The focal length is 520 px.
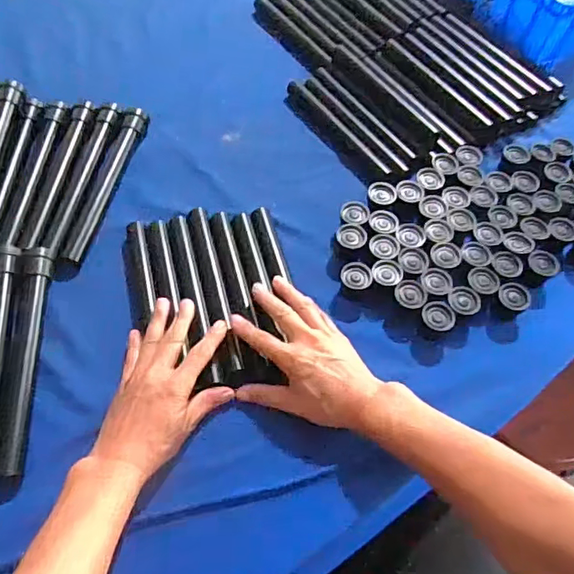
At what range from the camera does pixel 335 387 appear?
48.7cm

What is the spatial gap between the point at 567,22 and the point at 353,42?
30.8 cm

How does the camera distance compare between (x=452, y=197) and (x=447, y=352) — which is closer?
(x=447, y=352)

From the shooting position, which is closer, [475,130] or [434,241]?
[434,241]

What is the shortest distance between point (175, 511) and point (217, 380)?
0.413 feet

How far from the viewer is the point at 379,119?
72.5 centimetres

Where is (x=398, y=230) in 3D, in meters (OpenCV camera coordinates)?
(0.133, -0.067, 0.619)

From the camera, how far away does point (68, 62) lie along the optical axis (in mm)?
796

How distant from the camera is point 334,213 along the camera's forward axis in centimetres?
65.1

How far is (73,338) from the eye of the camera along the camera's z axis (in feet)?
1.81

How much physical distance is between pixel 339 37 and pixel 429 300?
48.1 cm

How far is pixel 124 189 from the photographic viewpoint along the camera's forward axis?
66.5 cm

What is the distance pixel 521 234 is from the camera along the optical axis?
24.44 inches

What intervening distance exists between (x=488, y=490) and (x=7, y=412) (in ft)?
1.42

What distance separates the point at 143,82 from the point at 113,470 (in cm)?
59.3

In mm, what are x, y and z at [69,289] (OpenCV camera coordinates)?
(-240, 3, 579)

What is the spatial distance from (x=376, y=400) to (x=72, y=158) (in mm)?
489

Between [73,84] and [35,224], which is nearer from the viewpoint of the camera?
[35,224]

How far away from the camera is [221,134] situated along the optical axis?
28.91 inches

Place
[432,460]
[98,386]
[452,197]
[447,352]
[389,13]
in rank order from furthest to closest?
[389,13] → [452,197] → [447,352] → [98,386] → [432,460]

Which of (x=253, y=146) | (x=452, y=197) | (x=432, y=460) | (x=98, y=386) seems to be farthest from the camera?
(x=253, y=146)

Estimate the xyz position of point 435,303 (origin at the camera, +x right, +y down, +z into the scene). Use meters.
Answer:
(0.163, 0.018, 0.573)

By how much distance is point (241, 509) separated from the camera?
508 mm
